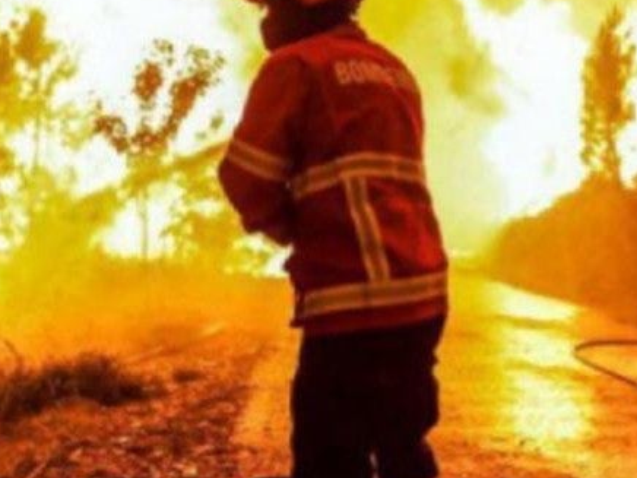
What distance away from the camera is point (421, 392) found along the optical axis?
2.37 metres

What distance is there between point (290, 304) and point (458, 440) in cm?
1574

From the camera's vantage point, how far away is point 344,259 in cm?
221

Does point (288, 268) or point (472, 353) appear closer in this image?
point (288, 268)

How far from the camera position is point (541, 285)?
2633cm

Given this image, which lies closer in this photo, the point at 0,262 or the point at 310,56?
the point at 310,56

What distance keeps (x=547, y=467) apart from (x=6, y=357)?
7.95 metres

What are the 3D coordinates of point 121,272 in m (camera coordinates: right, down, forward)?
(-4.82, 0.88, 20.13)

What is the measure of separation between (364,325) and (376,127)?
1.88 ft

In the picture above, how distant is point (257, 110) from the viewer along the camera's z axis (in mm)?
2282

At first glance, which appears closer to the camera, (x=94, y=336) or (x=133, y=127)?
(x=94, y=336)

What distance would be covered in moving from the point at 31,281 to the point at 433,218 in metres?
17.2

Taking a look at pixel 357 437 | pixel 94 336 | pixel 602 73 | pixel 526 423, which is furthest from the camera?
pixel 602 73

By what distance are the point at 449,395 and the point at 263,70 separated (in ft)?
17.2

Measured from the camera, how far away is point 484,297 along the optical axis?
808 inches

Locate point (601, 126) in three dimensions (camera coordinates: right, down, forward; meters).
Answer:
(11.20, -4.37, 31.71)

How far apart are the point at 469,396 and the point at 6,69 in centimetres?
1563

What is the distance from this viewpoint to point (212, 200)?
24.4 m

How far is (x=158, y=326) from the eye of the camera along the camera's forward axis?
46.5 ft

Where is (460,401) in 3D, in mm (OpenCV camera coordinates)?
(1230, 1397, 6752)

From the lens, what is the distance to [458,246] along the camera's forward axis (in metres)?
68.0

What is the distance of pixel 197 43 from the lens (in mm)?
15479

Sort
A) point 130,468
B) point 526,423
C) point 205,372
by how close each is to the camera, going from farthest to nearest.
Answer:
point 205,372, point 526,423, point 130,468
